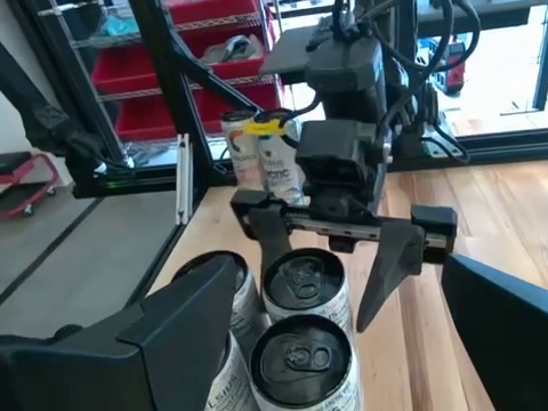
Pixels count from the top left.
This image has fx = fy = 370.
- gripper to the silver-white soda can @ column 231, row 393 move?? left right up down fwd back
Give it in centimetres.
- Left 5.3 centimetres / down 11.1 centimetres / forward 5.7 centimetres.
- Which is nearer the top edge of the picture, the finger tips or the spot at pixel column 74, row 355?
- The finger tips.
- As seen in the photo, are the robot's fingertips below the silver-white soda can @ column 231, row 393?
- No.
